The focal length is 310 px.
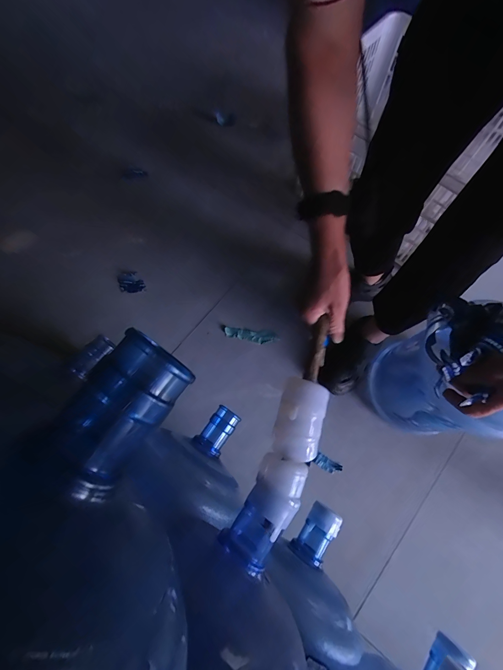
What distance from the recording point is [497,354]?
34.3cm

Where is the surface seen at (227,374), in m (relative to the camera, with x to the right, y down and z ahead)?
(-0.069, 0.115, 0.904)

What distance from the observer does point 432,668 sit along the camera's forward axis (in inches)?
19.62

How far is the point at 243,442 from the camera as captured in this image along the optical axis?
82.5 centimetres

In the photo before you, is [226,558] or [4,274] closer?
[226,558]

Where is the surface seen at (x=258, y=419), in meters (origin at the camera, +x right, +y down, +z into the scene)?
(0.018, 0.233, 0.852)

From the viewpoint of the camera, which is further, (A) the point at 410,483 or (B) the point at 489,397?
(A) the point at 410,483

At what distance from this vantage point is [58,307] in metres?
0.960

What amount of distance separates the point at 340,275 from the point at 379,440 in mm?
642

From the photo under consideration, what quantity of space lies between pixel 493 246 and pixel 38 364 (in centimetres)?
85.6

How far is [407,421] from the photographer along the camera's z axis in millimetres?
750

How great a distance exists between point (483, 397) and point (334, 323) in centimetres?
19.1

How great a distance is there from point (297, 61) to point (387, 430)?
0.831m

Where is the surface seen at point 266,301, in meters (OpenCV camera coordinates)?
(0.048, -0.104, 0.967)

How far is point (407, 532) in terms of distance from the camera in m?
0.780

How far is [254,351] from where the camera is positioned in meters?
0.923

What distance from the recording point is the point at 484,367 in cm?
35.3

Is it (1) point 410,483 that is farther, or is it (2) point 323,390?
(1) point 410,483

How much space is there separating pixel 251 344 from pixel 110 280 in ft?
1.901

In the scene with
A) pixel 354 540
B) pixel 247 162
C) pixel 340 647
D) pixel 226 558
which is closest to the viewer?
pixel 226 558

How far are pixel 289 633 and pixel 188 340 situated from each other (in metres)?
0.702

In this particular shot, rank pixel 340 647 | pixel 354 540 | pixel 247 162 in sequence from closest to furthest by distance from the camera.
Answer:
1. pixel 340 647
2. pixel 354 540
3. pixel 247 162

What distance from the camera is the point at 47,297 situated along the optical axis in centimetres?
92.4
